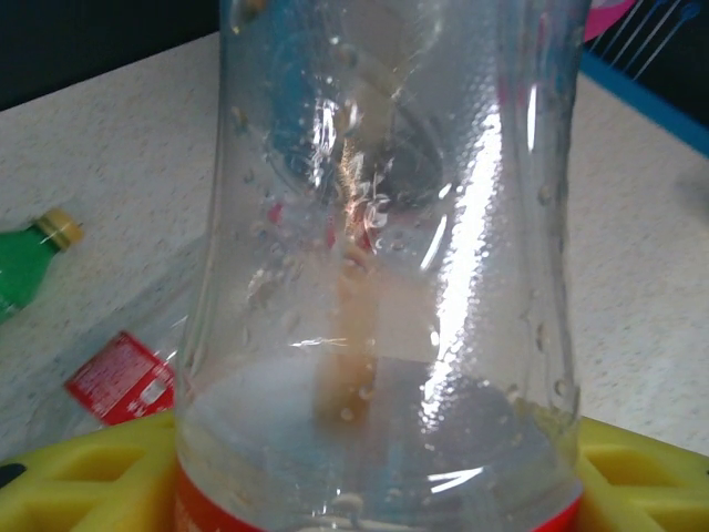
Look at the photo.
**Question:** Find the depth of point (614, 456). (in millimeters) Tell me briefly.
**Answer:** The camera is separated from point (614, 456) by 69mm.

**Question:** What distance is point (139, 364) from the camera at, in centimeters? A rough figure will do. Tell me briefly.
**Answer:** The distance between the lens and point (139, 364) is 26cm.

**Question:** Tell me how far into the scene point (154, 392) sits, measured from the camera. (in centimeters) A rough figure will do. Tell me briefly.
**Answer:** Point (154, 392) sits 26cm from the camera.

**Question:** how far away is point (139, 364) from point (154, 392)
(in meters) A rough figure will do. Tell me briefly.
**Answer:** The direct distance between point (154, 392) and point (139, 364) works out to 0.02m.

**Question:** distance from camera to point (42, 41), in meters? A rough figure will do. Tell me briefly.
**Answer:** The z-distance from the camera to point (42, 41) is 0.41m.

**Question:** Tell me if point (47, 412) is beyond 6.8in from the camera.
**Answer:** Yes

